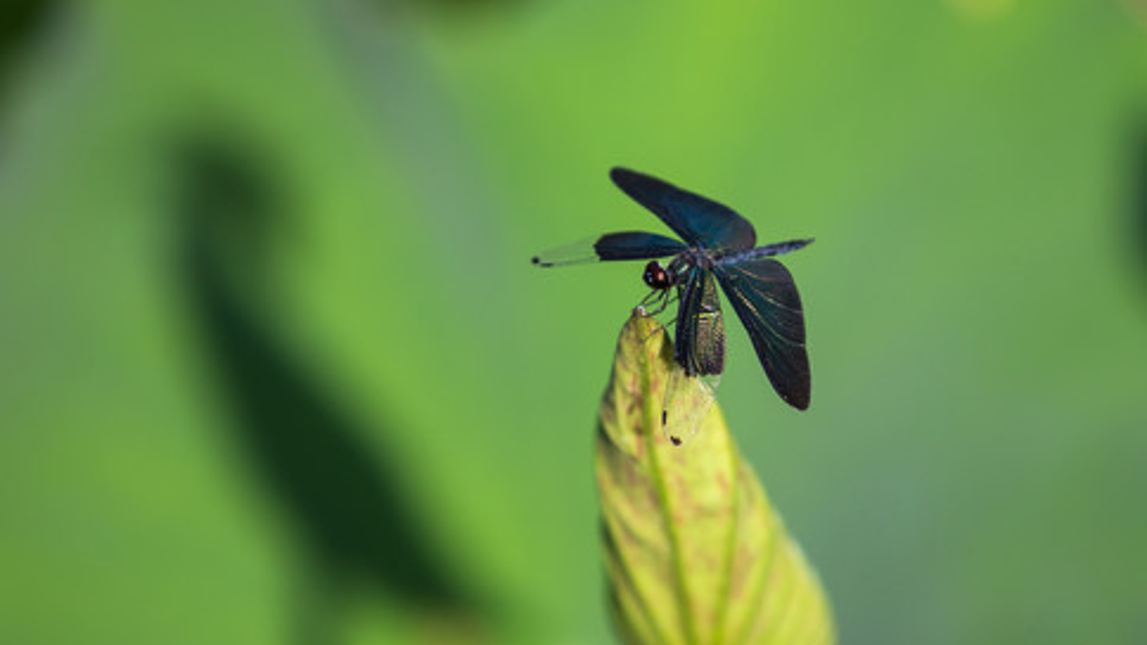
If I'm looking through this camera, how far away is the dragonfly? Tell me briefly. Somewhere near 0.426 m.
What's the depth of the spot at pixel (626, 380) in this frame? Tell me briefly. Maybe 0.384 m.
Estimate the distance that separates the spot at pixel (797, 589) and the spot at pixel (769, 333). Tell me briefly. My estimate is 0.053 m.
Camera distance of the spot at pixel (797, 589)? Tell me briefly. Approximately 0.425 m.
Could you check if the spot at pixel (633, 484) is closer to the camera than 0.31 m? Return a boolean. false
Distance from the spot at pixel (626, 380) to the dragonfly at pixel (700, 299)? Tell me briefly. Somewhere around 0.049 m.
